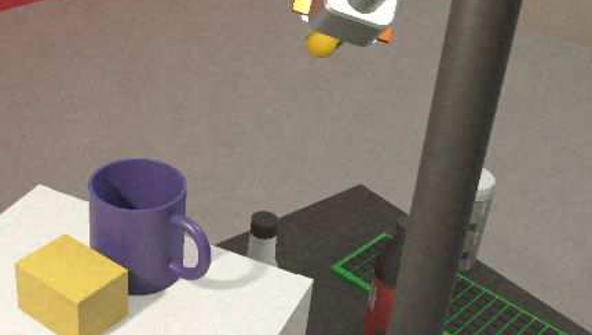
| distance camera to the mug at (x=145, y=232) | 64 cm |
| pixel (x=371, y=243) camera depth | 129 cm |
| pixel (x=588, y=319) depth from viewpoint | 263 cm |
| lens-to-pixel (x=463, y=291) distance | 122 cm |
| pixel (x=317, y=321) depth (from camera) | 115 cm |
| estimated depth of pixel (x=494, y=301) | 121 cm |
